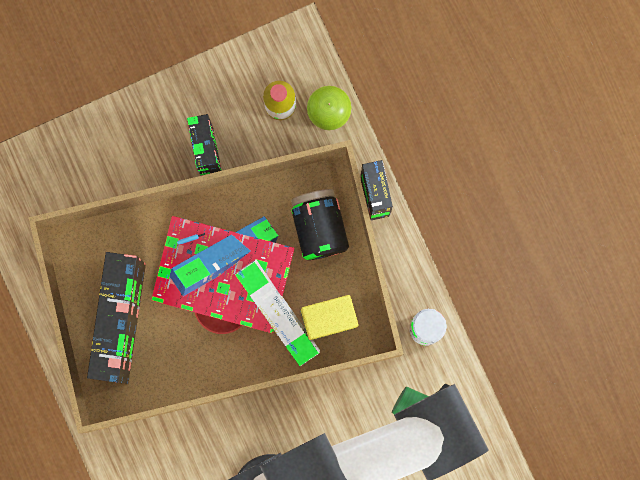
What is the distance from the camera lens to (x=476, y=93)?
4.42 m

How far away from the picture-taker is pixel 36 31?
4.43 metres

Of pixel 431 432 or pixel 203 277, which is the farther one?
pixel 203 277

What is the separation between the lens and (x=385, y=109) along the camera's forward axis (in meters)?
4.42

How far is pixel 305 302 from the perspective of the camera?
11.430 feet

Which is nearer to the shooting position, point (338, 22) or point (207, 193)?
point (207, 193)

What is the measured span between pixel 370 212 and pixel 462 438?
708 millimetres

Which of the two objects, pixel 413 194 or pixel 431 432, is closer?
pixel 431 432

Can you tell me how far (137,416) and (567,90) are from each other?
1557mm

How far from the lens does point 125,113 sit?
352.1cm

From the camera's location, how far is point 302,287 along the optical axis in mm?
3486

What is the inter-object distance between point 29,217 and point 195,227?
11.95 inches

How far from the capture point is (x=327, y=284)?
137.28 inches

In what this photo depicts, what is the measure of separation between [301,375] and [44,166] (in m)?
0.64

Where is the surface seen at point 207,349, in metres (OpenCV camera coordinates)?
(-0.209, 0.204, 3.476)

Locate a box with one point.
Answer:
(277, 312)

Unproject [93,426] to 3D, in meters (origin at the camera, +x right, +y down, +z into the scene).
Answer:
(-0.405, 0.334, 3.346)

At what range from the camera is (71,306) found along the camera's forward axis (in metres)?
3.48
